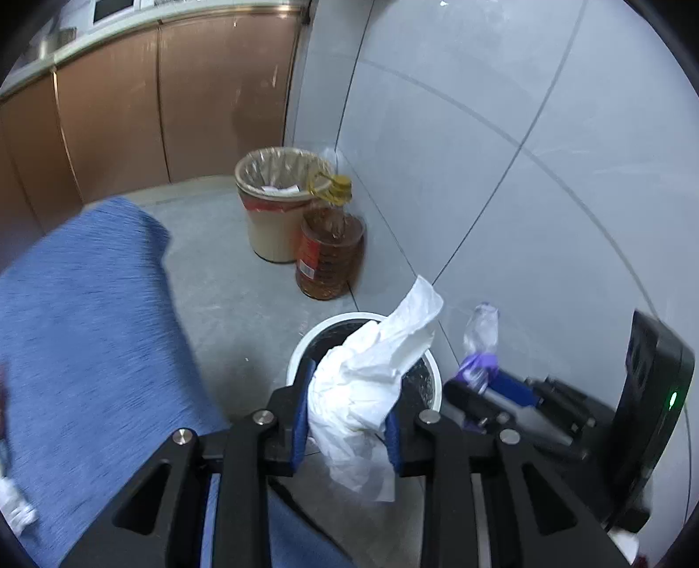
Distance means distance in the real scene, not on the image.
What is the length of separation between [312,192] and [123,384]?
50.2cm

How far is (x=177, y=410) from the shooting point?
13.9 centimetres

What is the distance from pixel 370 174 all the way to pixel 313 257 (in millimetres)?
242

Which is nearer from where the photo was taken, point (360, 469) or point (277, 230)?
point (360, 469)

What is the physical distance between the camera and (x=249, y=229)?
74.9 centimetres

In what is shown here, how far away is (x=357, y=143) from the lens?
64.5 cm

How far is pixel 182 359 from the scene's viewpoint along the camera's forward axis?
0.605 feet

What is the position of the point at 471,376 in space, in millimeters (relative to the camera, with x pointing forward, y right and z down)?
(141, 72, 54)

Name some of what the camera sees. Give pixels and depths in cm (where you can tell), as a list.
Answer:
- wall tiles [521,128]: 22.5 cm
- lined waste basket [271,206]: 61.7 cm
- crumpled tissue [372,373]: 8.8 cm
- white-rimmed bin [297,355]
- blue cloth [86,329]

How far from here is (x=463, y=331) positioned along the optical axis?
1.255 feet

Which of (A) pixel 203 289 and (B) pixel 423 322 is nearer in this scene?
(B) pixel 423 322

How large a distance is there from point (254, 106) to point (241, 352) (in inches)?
31.10

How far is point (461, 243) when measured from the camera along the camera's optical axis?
368mm

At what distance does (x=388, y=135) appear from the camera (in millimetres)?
501

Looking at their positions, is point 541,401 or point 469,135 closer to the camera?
point 541,401

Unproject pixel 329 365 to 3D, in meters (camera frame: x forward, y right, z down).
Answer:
(0.095, -0.007, 0.029)

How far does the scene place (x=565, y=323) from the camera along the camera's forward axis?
217 mm

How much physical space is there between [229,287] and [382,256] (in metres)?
0.45
